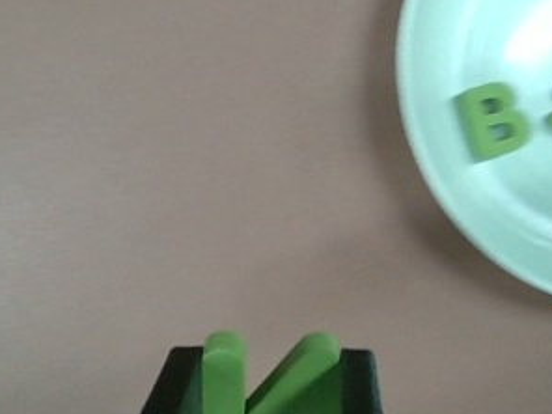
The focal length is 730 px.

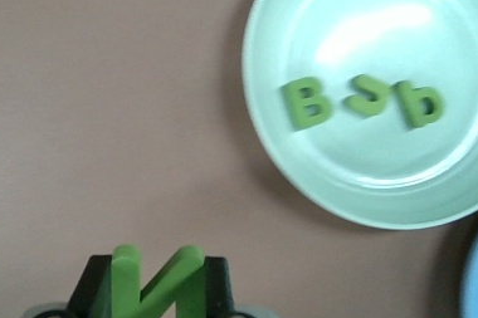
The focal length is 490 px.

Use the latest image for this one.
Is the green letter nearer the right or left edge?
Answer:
right
